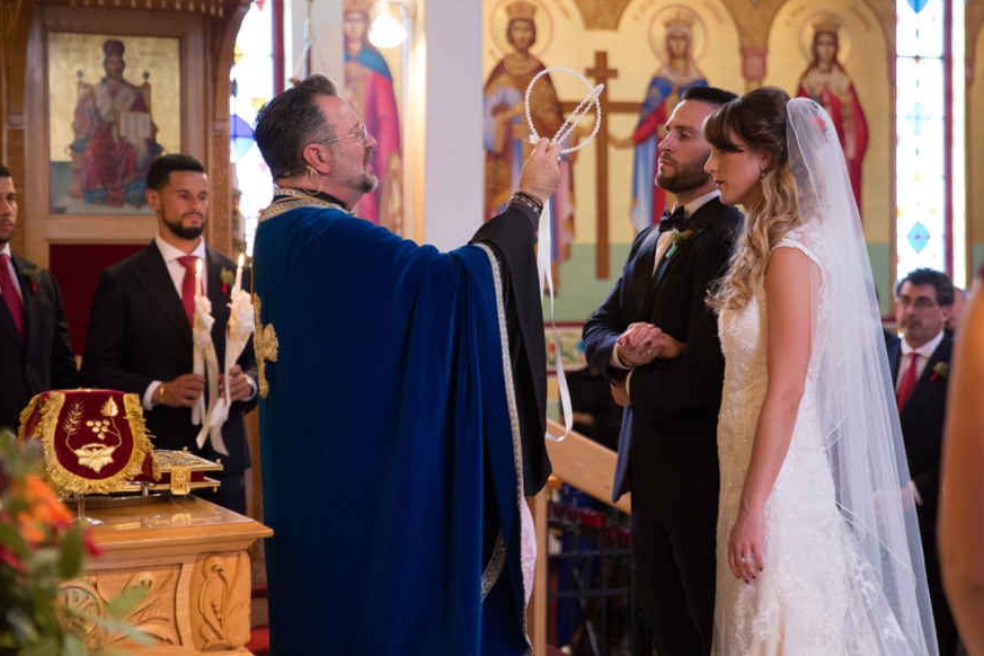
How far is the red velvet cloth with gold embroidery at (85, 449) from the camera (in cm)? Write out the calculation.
Edge pixels: (19, 441), (150, 441)
Physical span ≈ 30.1 cm
Apparent span = 150 - 19 = 131 px
Focal length ≈ 1120 px
Depth = focal length · physical span / apparent span = 1120 · 30.1 / 131 = 257.3 cm
